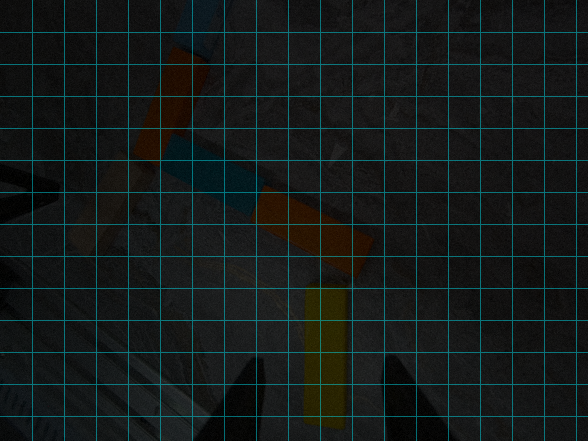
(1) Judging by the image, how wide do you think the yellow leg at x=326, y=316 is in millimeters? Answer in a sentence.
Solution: It measures about 31 mm.
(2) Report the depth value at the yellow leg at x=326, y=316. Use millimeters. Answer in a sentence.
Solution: The depth is 189 mm.
